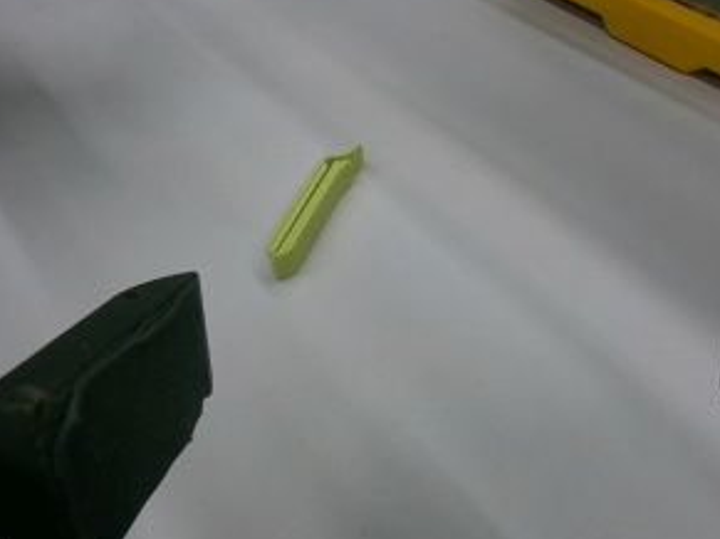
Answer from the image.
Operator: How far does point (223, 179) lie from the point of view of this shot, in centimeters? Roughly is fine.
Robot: 23 cm
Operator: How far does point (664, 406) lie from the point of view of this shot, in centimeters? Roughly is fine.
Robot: 16 cm
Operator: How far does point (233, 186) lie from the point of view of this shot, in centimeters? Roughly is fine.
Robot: 23 cm
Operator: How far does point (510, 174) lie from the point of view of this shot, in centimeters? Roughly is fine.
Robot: 22 cm
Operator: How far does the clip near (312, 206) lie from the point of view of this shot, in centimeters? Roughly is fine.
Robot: 20 cm
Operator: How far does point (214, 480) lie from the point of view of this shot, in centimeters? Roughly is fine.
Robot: 15 cm
